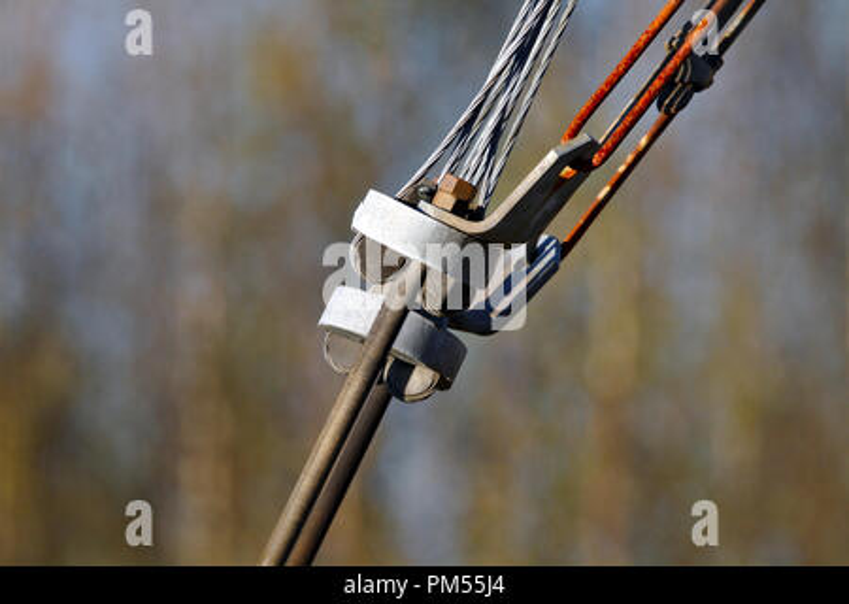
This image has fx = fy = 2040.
1. depth from camera for the rusty orange cable at <615, 182>
I need it in metres. Just the number.
1.64
2. Please report the distance between the lens and the steel rod at <340, 421>. I need it in metres. Just the number.
1.52
3. depth from camera for the metal clamp at <410, 348>
I need it in metres. Just the number.
1.56
4. So is the metal bracket at <527, 199> further from the camera than 0.9 meters, would you say?
Yes.
5. Tell me how far into the scene point <465, 142> sits, measured from the camera. I need it in metres. Just the number.
1.63
6. depth from camera for point <474, 231>
I need it in metres. Just the number.
1.56
7. Depth reading at point <508, 316> in metres? Just the number.
1.62
8. Based on this photo, what's the distance between the steel rod at <340, 421> and the metal bracket at <527, 199> in metres? Just the number.
0.22
